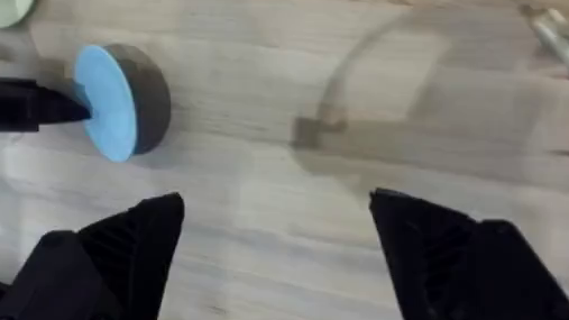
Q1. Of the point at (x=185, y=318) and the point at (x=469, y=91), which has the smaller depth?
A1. point at (x=469, y=91)

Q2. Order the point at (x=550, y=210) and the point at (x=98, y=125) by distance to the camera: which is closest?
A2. point at (x=550, y=210)

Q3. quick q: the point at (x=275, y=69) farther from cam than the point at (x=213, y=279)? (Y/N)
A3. N

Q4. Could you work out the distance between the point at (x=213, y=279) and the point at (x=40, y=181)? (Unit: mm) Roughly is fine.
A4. 235

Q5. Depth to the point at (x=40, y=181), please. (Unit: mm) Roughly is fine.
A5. 475

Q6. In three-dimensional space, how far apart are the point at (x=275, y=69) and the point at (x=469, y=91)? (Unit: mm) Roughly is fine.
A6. 171

